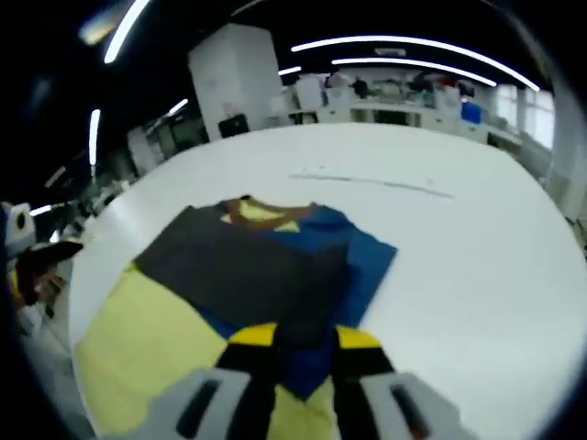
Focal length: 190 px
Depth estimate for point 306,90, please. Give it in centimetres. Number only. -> 175.8
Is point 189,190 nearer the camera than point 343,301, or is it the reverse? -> point 343,301
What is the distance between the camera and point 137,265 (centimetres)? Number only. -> 21.9
